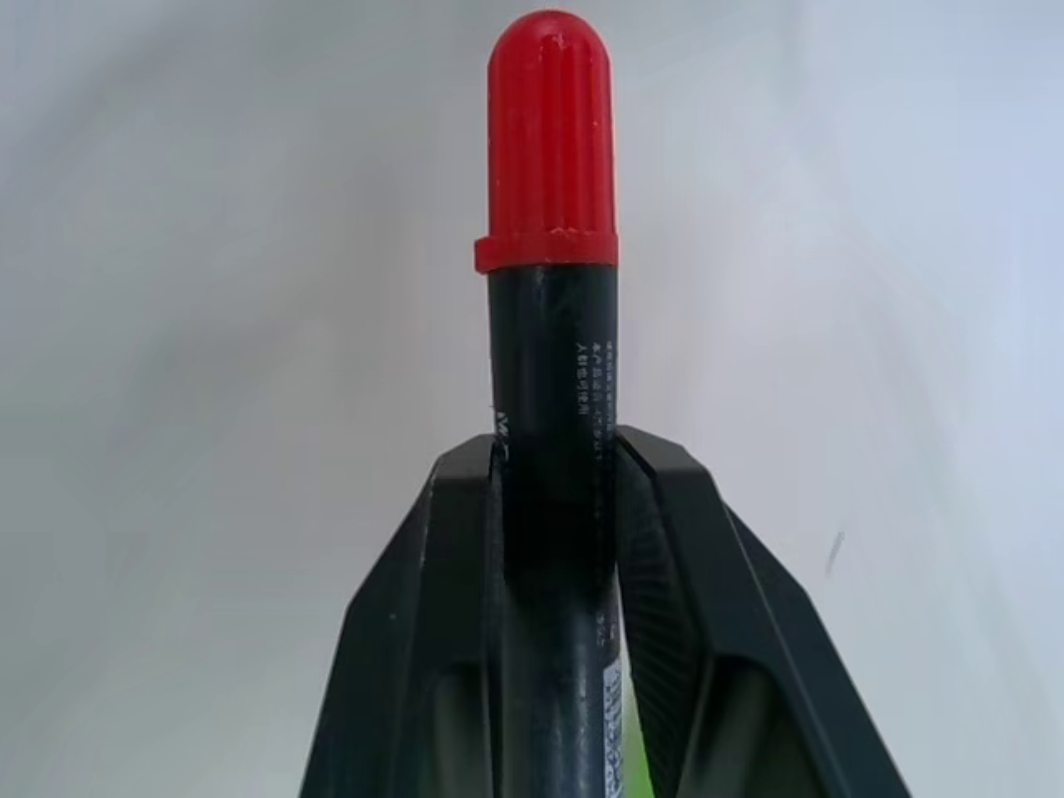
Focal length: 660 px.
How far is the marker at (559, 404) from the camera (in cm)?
8.9
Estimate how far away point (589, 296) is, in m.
0.09
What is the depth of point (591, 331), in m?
0.09
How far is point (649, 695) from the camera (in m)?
0.07
